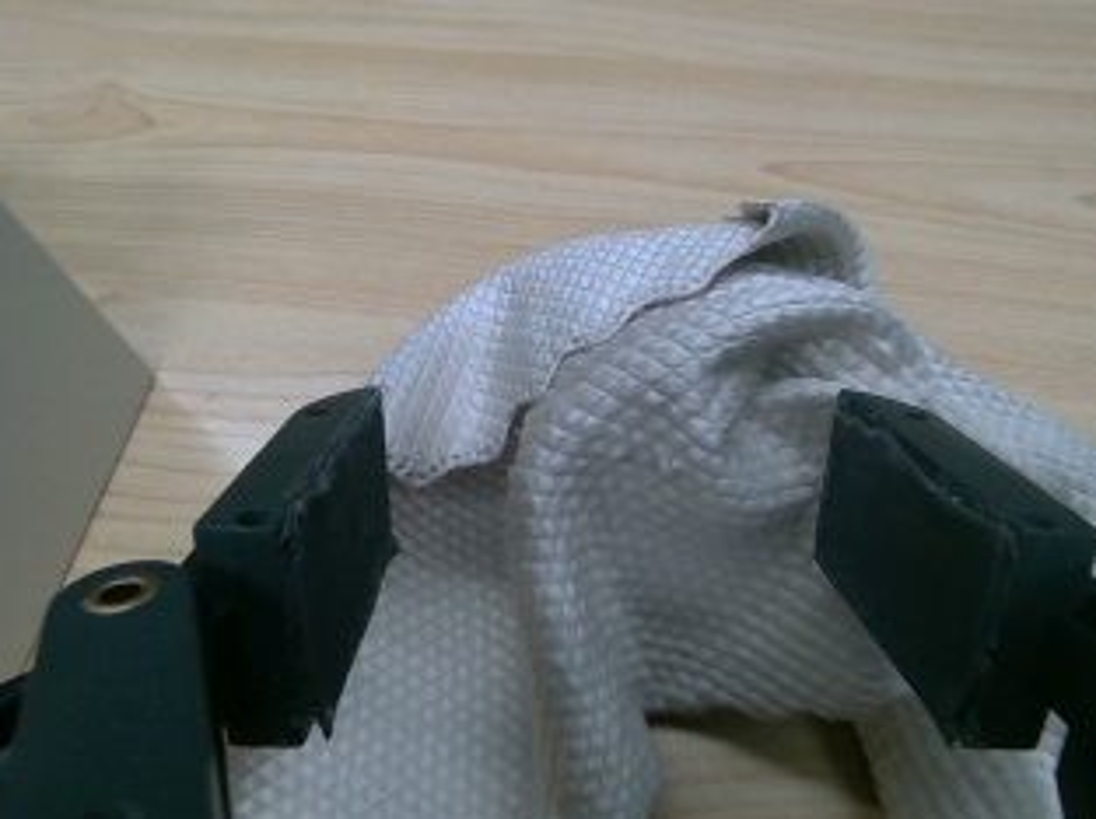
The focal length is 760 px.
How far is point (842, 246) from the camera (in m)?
0.120
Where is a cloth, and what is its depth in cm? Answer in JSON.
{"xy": [646, 351], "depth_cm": 10.0}
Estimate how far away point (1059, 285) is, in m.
0.173
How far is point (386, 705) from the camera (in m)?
0.136
